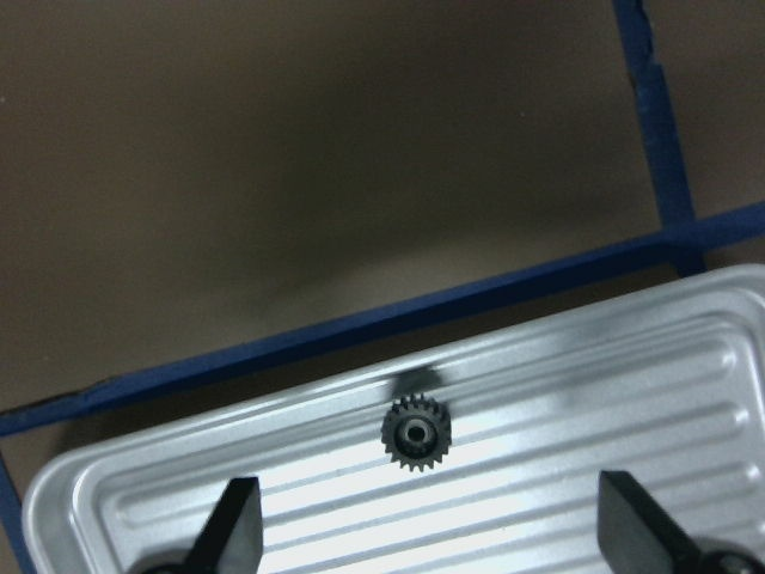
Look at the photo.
Measured sideways from the fingers, the position of the small dark toothed gear seen at (416, 432) is 2 millimetres to the left.
Relative to my fingers, the ribbed silver tray seen at (634, 384) is on my right.
In the gripper's frame, the ribbed silver tray seen at (634, 384) sits relative to its pointing line, up or down, at 26 millimetres up.
Projected onto the approach axis, the distance from the fingertips to the small dark toothed gear seen at (416, 432) comes to 11 millimetres.
Along the gripper's pointing direction, the ribbed silver tray seen at (634, 384) lies ahead of the fingertips by 16 millimetres.
